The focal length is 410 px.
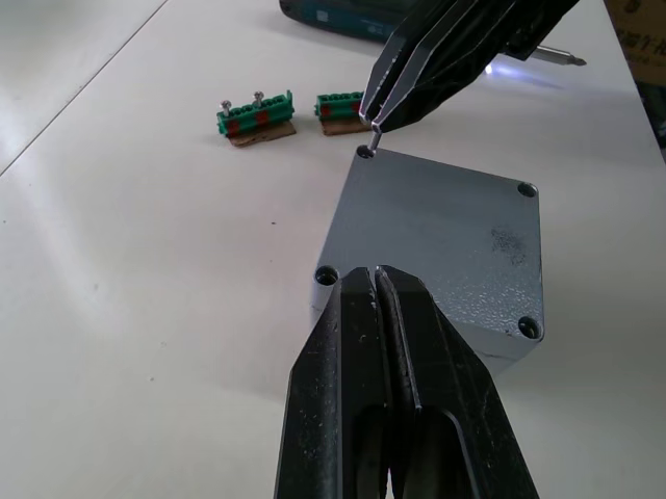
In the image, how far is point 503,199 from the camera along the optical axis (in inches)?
6.45

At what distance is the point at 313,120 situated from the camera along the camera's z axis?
271 mm

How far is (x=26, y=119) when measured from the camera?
257 mm

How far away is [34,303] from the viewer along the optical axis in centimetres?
18.6

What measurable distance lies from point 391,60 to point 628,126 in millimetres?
238

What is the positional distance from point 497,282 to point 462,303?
0.060 feet

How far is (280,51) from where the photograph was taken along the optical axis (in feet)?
1.02

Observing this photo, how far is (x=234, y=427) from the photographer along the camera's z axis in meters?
0.16

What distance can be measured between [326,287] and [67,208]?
6.61 inches

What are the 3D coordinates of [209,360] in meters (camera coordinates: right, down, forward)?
(-0.053, 0.048, 0.175)

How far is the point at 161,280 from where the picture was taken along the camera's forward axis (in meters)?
0.20

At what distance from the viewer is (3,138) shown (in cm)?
24.7

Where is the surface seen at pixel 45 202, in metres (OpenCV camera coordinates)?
(-0.157, -0.025, 0.220)

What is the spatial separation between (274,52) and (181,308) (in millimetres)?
217

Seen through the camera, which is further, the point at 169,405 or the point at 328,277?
the point at 169,405

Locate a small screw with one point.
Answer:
[376, 141]

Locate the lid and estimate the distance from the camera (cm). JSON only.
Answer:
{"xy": [437, 224], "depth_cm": 15.5}

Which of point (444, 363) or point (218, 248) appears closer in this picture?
point (444, 363)

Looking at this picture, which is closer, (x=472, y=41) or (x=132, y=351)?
(x=472, y=41)
